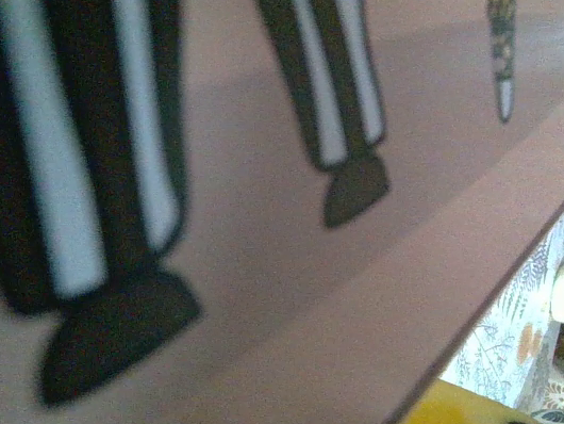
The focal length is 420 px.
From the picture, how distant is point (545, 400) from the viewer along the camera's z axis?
464 mm

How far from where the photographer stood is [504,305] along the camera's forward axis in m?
0.31

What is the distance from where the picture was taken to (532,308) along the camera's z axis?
1.201ft

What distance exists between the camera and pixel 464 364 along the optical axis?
26.7 centimetres

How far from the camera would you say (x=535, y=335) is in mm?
387

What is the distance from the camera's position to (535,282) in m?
0.36

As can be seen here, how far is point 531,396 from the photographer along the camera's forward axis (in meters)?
0.41

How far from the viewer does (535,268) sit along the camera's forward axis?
14.08 inches

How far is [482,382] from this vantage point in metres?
0.30
